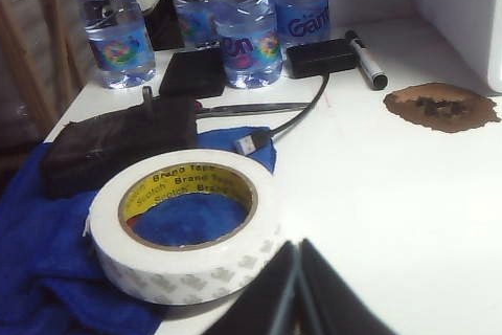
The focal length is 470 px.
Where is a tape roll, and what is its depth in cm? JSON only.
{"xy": [206, 271], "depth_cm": 26.6}
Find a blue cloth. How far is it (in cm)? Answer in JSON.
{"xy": [31, 290], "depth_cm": 29.0}
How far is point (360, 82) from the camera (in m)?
0.498
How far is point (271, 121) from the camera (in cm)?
45.7
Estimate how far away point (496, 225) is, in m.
0.314
